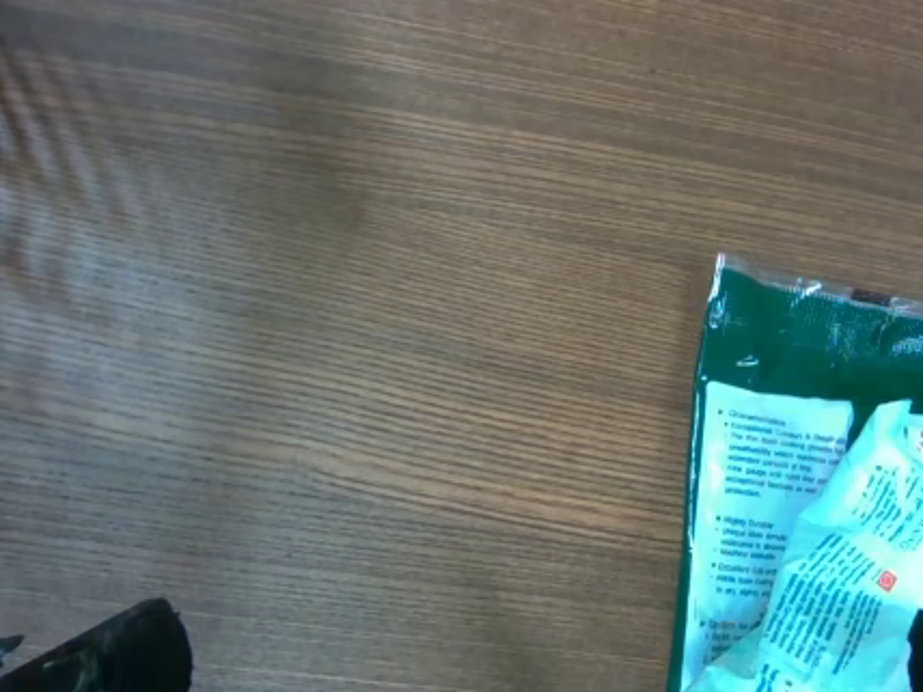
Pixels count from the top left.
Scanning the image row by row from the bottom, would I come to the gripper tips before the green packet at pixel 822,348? Yes
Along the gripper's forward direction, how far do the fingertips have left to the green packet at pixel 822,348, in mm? 160 mm
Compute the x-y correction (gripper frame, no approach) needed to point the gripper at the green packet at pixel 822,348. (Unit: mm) Right: 96 mm / down: 24 mm
